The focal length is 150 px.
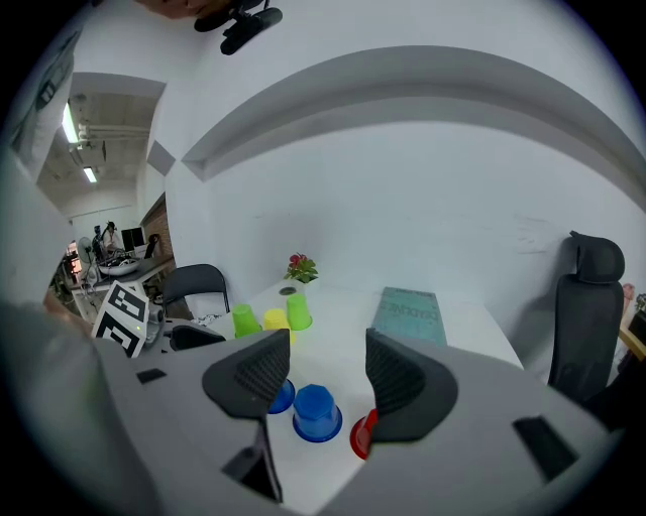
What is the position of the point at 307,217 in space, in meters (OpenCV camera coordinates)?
(-0.073, -0.148, 0.565)

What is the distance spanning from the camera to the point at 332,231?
1.766 feet

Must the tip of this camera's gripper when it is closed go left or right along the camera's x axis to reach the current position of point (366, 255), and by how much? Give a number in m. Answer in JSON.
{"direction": "right", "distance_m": 0.143}

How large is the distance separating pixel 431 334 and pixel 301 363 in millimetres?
286

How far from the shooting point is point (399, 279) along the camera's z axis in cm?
48.3

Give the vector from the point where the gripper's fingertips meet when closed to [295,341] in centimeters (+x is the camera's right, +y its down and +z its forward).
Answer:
(-6.8, 15.0, 22.8)

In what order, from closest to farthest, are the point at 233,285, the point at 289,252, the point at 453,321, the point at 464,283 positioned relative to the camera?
the point at 453,321 → the point at 464,283 → the point at 289,252 → the point at 233,285

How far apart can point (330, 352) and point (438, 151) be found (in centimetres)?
60.2

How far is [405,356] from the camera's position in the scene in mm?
64

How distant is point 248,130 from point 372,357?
0.911 metres

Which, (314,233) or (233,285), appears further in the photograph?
(233,285)

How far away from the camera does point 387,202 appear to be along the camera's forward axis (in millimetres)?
438

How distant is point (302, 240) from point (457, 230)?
21.16 inches

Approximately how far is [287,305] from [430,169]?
55.0cm

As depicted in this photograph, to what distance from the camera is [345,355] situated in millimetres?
291

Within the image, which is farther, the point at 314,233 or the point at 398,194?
the point at 314,233

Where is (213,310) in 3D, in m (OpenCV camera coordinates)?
(-0.859, 0.415, 0.971)

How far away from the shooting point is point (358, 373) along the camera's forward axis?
24.7cm

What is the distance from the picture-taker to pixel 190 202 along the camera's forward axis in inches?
30.58

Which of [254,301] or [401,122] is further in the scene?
[254,301]

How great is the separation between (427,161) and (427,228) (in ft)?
0.651

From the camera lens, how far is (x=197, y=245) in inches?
33.80

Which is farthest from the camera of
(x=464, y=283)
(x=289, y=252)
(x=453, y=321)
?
(x=289, y=252)

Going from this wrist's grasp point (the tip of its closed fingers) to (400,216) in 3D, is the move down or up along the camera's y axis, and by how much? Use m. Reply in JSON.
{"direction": "up", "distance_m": 0.176}

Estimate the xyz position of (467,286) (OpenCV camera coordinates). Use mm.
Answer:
(458, 99, 389)

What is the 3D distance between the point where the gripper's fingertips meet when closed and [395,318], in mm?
313

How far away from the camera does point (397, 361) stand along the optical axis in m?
0.069
